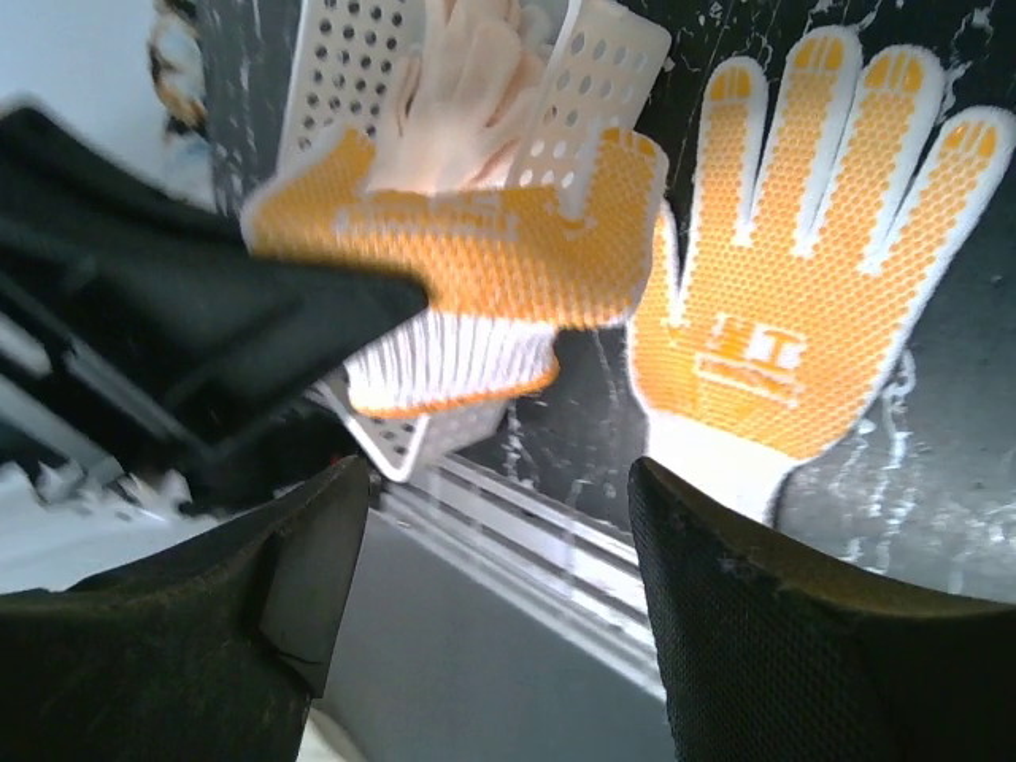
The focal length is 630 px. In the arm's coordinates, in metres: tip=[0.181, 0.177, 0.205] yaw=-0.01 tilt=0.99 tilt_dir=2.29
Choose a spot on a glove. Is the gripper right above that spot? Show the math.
Glove: pixel (819, 254)
Going straight down, the gripper lands at: (798, 378)
Offset right in the image ≈ 0.003 m
Offset up in the image ≈ 0.054 m
Image right, in the arm's axes = (cos(yaw), sin(yaw)) = (cos(-0.01), sin(-0.01)) = (1.000, -0.010)
Image up, in the arm's axes = (-sin(yaw), cos(yaw)) = (0.010, 1.000)
Move = offset right × image right + offset up × image up = 0.003 × (1.000, -0.010) + 0.054 × (0.010, 1.000) = (0.004, 0.054) m
Target = tip + move = (0.181, 0.177) + (0.004, 0.054) = (0.185, 0.231) m
Distance to move = √(0.004² + 0.054²) = 0.054 m
Lined up (within 0.02 m)? 0.054 ≥ 0.02, so no
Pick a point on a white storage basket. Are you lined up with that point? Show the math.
White storage basket: pixel (608, 56)
Going straight down, the gripper lands at: (798, 378)
Offset right in the image ≈ -0.074 m
Offset up in the image ≈ 0.138 m
Image right, in the arm's axes = (cos(yaw), sin(yaw)) = (cos(-0.01), sin(-0.01)) = (1.000, -0.010)
Image up, in the arm's axes = (-sin(yaw), cos(yaw)) = (0.010, 1.000)
Move = offset right × image right + offset up × image up = -0.074 × (1.000, -0.010) + 0.138 × (0.010, 1.000) = (-0.073, 0.139) m
Target = tip + move = (0.181, 0.177) + (-0.073, 0.139) = (0.108, 0.316) m
Distance to move = √((-0.073)² + 0.139²) = 0.157 m
Lined up (within 0.02 m)? 0.157 ≥ 0.02, so no
